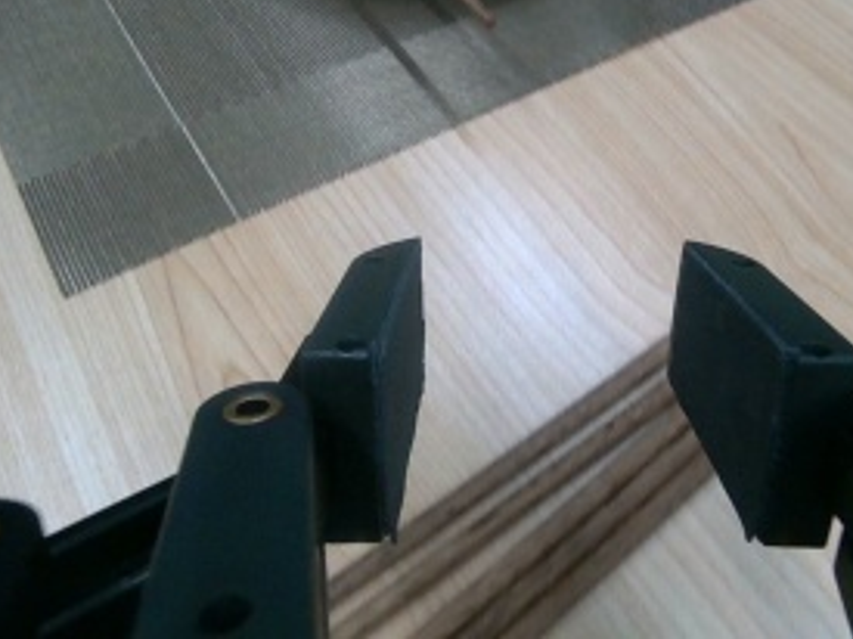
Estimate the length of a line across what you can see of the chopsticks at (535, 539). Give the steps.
Real size: about 4.0 cm
Edges: (485, 469), (579, 600)
Size in pixels = sqrt((579 - 485)^2 + (600 - 469)^2) = 161 px
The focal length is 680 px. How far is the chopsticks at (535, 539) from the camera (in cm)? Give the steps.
Depth = focal length * real size / size in pixels = 680 * 4.0 / 161 = 16.9 cm
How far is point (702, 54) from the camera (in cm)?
29.0
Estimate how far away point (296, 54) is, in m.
0.266
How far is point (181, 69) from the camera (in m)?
0.256
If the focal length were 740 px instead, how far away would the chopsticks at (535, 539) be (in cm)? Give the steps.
Depth = focal length * real size / size in pixels = 740 * 4.0 / 161 = 18.4 cm
